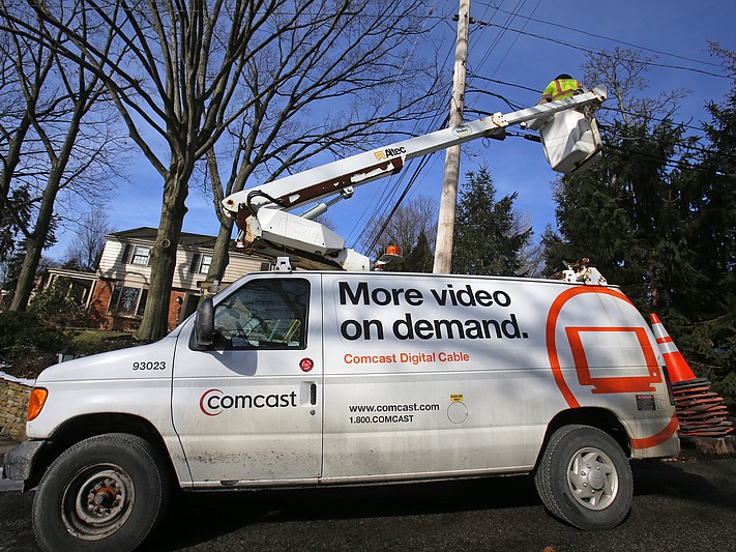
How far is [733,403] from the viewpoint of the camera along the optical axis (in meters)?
8.61

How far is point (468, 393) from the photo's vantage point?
11.8 feet

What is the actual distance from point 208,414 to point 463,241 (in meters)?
21.4

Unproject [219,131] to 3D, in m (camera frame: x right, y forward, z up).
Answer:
(-3.65, 11.11, 3.56)

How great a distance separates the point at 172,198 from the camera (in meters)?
10.3

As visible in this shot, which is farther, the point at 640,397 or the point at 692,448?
the point at 692,448

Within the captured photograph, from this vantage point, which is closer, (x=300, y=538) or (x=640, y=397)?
(x=300, y=538)

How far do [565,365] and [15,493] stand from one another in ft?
17.3

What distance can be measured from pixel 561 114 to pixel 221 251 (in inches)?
388

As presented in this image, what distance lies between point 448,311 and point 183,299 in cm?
2540

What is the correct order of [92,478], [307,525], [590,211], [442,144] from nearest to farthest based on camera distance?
[92,478] < [307,525] < [442,144] < [590,211]

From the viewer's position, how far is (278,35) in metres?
11.1

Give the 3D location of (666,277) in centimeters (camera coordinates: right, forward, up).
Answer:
(625, 985, -2)

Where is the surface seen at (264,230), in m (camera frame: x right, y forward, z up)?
(-1.09, 4.76, 0.48)

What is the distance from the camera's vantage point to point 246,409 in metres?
3.28

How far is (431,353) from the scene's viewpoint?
12.0ft

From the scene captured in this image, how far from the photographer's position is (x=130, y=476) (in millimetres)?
3084

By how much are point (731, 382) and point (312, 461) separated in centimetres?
878

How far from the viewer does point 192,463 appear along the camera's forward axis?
322 centimetres

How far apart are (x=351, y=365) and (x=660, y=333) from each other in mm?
3182

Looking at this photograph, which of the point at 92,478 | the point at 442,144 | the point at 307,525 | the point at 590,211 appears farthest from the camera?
the point at 590,211

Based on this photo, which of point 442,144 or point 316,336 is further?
point 442,144

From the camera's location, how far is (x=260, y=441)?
3273 mm
